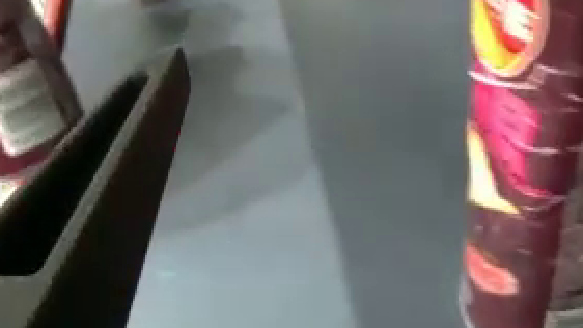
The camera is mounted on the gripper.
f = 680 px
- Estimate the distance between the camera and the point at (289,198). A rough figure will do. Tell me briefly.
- Roughly 35 cm from the viewpoint.
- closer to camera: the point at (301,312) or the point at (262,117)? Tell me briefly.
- The point at (301,312) is closer.
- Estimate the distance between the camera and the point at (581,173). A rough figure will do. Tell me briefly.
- About 18 cm from the camera.
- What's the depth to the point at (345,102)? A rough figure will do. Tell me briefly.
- I'd say 39 cm.
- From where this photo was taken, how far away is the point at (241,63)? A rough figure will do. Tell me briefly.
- The camera is 42 cm from the point at (241,63).
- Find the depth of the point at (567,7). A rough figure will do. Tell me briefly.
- 14 cm from the camera.
